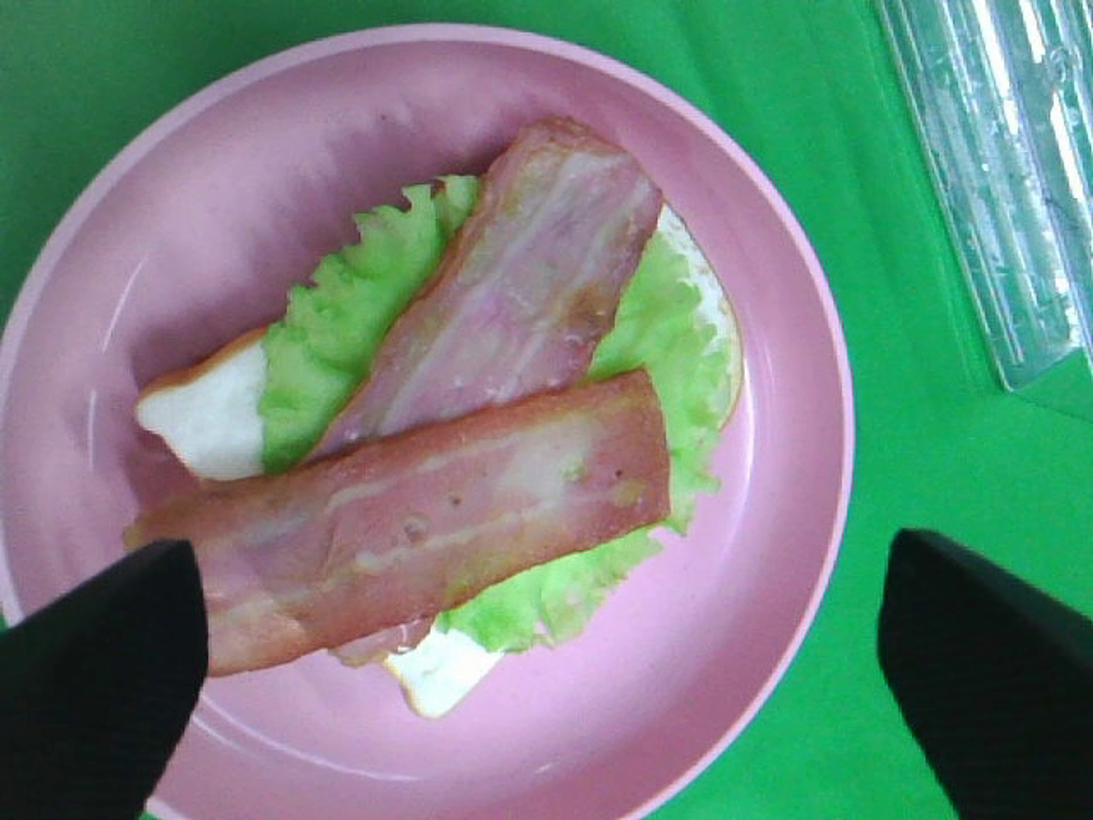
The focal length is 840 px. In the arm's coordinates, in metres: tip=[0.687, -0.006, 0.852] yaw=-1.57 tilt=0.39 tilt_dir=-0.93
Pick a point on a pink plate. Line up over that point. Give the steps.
Pink plate: at (180, 251)
Where the gripper would land: (429, 463)
Gap right in the picture: about -0.053 m
Gap up in the picture: about 0.048 m
Picture right, in the arm's axes = (cos(yaw), sin(yaw)) = (cos(-1.57), sin(-1.57)) = (0.001, -1.000)
Picture up, in the arm's axes = (-sin(yaw), cos(yaw)) = (1.000, 0.001)
Move = gap right * picture right + gap up * picture up = -0.053 * (0.001, -1.000) + 0.048 * (1.000, 0.001) = (0.048, 0.053) m
Goal = tip + move = (0.687, -0.006) + (0.048, 0.053) = (0.735, 0.047) m
Length of the move = sqrt(0.048^2 + 0.053^2) = 0.072 m
Lined up to begin with (within 0.02 m)? 0.072 >= 0.02, so no
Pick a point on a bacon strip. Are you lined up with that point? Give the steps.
Bacon strip: at (335, 550)
Where the gripper would land: (429, 463)
Gap right in the picture: about -0.021 m
Gap up in the picture: about -0.019 m
Picture right, in the arm's axes = (cos(yaw), sin(yaw)) = (cos(-1.57), sin(-1.57)) = (0.001, -1.000)
Picture up, in the arm's axes = (-sin(yaw), cos(yaw)) = (1.000, 0.001)
Move = gap right * picture right + gap up * picture up = -0.021 * (0.001, -1.000) + (-0.019) * (1.000, 0.001) = (-0.019, 0.021) m
Goal = tip + move = (0.687, -0.006) + (-0.019, 0.021) = (0.668, 0.015) m
Length of the move = sqrt((-0.019)^2 + 0.021^2) = 0.028 m
Lined up (within 0.02 m)? 0.028 >= 0.02, so no
